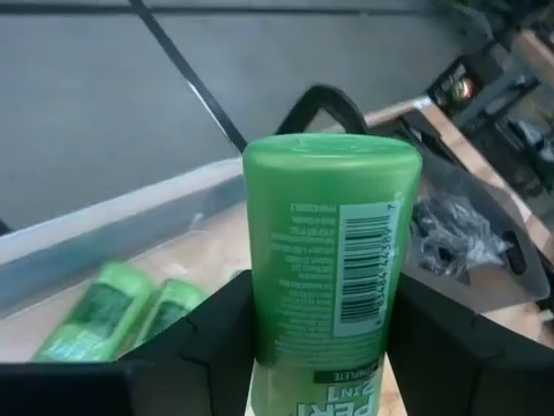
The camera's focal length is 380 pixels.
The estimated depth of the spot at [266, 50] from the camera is 7.1 ft.
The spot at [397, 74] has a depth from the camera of 8.9 ft.
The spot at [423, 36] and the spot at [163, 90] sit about 8.6 ft from each other.
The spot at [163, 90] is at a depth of 5.4 ft.
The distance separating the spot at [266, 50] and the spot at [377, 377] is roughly 7.4 ft.
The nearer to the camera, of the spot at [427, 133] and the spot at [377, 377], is the spot at [377, 377].
